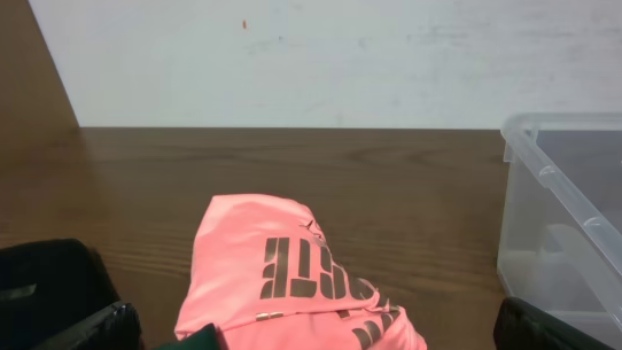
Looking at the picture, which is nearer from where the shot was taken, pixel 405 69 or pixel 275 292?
pixel 275 292

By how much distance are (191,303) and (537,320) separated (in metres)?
0.246

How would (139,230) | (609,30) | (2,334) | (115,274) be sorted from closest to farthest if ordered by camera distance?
(2,334) < (115,274) < (139,230) < (609,30)

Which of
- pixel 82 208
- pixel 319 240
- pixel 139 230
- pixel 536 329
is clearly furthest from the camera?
pixel 82 208

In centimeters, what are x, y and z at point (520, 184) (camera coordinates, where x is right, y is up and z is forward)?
(14.8, -0.7, 26.3)

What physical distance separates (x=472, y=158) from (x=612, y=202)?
215mm

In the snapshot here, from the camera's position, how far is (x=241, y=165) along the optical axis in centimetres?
52.9

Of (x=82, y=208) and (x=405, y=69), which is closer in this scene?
(x=82, y=208)

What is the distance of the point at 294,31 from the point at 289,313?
43.1cm

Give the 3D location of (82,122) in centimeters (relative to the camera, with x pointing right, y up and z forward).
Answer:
(-43.4, 10.0, 70.2)

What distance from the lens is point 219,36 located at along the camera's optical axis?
1.899ft

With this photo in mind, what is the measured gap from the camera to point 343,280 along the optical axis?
0.278 metres

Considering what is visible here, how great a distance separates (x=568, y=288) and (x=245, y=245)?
0.234m

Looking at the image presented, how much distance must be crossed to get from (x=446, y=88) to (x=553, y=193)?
15.26 inches

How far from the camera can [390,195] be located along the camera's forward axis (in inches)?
17.48

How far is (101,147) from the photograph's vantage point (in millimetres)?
614

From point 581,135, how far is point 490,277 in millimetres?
135

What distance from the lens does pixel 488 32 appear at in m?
0.511

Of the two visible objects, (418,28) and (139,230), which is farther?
(418,28)

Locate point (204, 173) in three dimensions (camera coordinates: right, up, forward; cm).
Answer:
(-14.7, 0.1, 51.5)

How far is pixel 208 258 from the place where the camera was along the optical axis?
0.303 meters

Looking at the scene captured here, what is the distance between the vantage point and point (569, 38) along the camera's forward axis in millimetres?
500

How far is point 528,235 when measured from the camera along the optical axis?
264 mm
